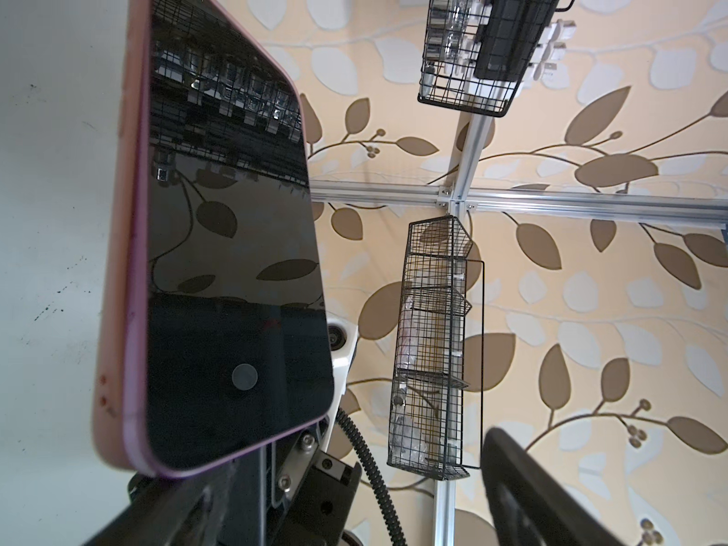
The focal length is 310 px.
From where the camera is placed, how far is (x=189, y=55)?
0.087m

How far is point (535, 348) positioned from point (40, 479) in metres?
0.695

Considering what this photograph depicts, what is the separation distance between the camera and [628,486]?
0.500m

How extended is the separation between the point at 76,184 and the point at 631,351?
0.839 m

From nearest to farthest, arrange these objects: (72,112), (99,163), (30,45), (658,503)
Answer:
1. (30,45)
2. (72,112)
3. (99,163)
4. (658,503)

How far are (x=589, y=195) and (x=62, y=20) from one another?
83.2 centimetres

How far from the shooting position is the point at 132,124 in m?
0.072

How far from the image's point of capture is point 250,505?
124 mm

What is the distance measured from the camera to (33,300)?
254mm

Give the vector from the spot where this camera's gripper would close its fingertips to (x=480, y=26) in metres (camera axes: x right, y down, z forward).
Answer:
(0.096, -0.236, 0.152)

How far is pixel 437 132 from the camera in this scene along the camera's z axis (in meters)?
0.564

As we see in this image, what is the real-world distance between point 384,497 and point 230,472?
0.150 meters

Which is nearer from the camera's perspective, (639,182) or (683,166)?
(683,166)

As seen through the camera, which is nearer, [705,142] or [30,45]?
[30,45]

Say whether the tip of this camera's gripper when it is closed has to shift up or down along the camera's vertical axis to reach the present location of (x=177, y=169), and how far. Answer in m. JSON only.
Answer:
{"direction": "up", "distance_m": 0.076}

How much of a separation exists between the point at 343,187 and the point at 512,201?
37.9 cm

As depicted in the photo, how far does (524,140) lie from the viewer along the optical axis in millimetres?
553

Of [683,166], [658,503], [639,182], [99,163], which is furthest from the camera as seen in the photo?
[639,182]

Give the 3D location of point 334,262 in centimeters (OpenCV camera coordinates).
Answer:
(-6.8, -2.2, 69.9)

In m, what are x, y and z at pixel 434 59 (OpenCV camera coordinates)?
(0.063, -0.179, 0.275)

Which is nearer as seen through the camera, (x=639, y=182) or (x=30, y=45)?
(x=30, y=45)

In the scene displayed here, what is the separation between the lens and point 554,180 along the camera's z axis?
62.8 centimetres

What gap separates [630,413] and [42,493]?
31.41 inches

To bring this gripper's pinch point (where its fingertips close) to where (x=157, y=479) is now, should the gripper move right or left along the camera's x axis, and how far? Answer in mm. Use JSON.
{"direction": "left", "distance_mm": 46}

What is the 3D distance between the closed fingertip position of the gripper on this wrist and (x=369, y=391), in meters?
0.528

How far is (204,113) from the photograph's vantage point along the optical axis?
90 millimetres

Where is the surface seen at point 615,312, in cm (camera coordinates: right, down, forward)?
(47.9, 7.0, 59.5)
